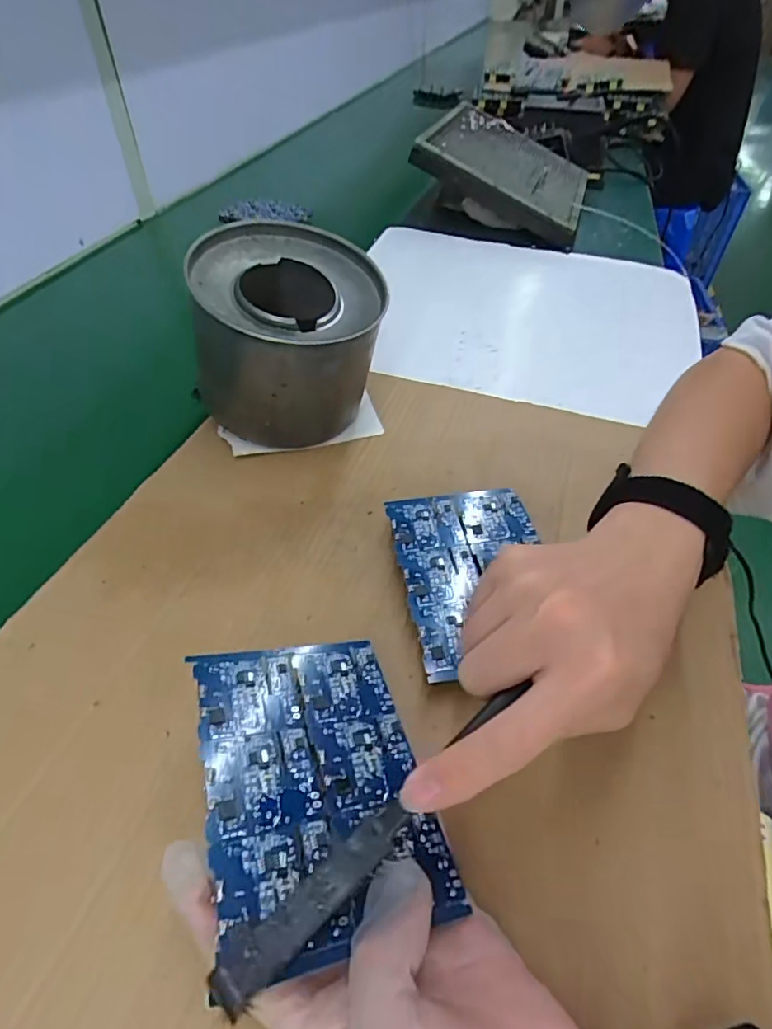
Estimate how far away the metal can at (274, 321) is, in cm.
41.6
